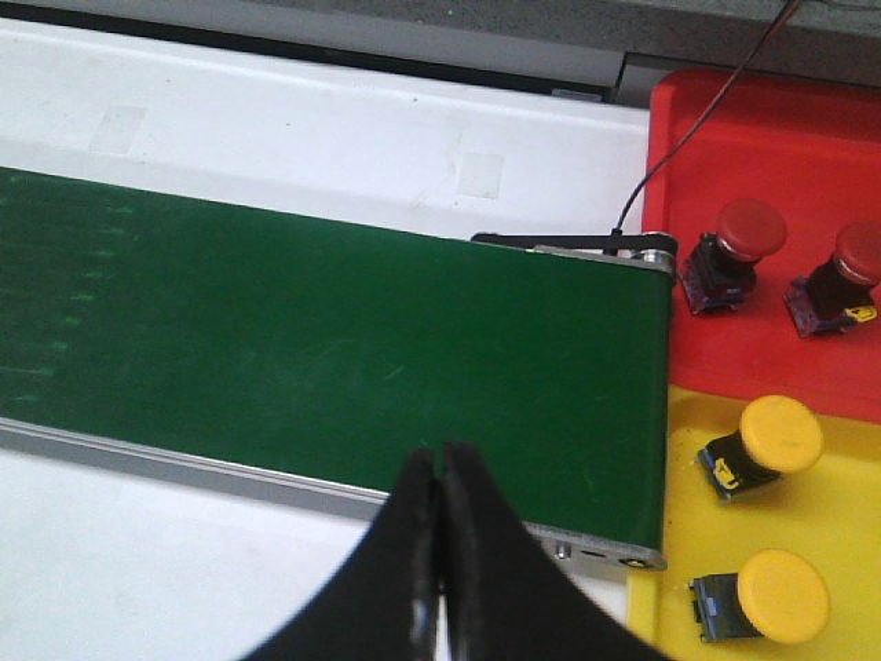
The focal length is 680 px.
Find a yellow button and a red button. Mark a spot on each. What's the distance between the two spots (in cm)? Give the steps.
Yellow button: pixel (781, 591), depth ≈ 28.5 cm
Red button: pixel (750, 227), depth ≈ 37.2 cm
Difference across the image ≈ 16.5 cm
Depth difference = 37.2 - 28.5 = 8.7 cm
Straight-line distance = sqrt(difference across the image^2 + depth difference^2) = sqrt(16.5^2 + 8.7^2) = 18.7 cm
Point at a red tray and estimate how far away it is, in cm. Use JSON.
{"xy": [793, 145], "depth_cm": 49.7}
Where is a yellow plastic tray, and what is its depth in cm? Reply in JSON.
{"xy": [821, 512], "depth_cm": 37.4}
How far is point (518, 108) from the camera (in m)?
0.525
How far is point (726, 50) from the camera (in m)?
0.456
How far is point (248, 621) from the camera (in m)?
0.352
